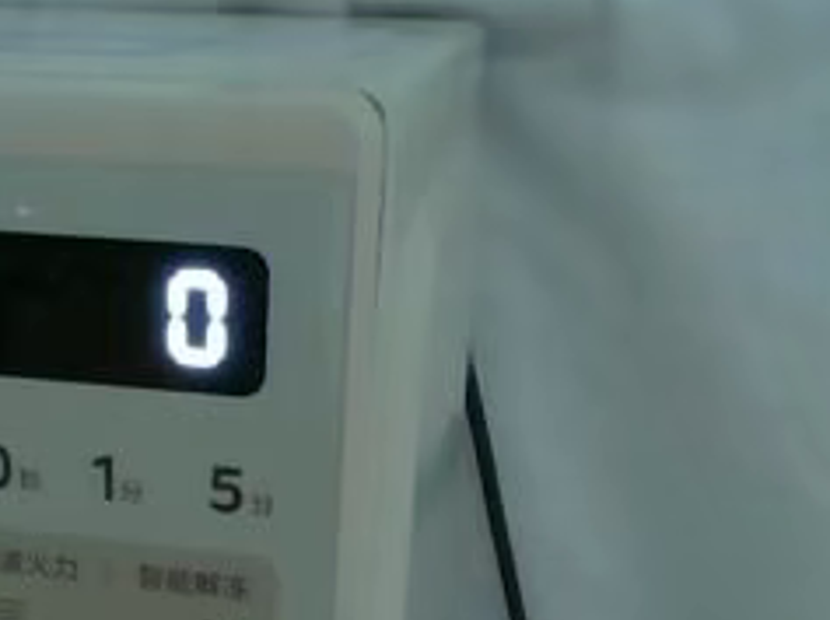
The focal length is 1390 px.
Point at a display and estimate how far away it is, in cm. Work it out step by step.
Location: (64, 310)
Endpoints: (101, 382), (112, 238)
Size in pixels = sqrt((112 - 101)^2 + (382 - 238)^2) = 144 px
Actual size: about 2.3 cm
Depth = focal length * actual size / size in pixels = 1390 * 2.3 / 144 = 22.2 cm
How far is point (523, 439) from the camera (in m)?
0.522
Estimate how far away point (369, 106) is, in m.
0.204
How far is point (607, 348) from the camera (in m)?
0.498
